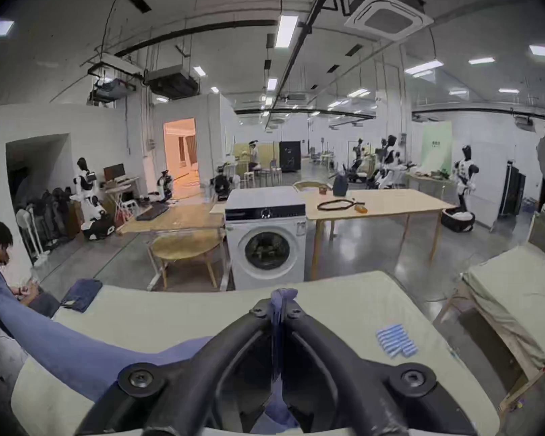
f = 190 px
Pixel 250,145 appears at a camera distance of 664 cm.
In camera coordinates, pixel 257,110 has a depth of 685 cm.
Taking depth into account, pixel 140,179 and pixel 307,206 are 559 cm apart.
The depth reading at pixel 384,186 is 379 cm.
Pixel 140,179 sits 496 cm from the camera.
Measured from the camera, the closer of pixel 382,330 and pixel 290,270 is pixel 382,330.
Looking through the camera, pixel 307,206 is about 163 cm away.
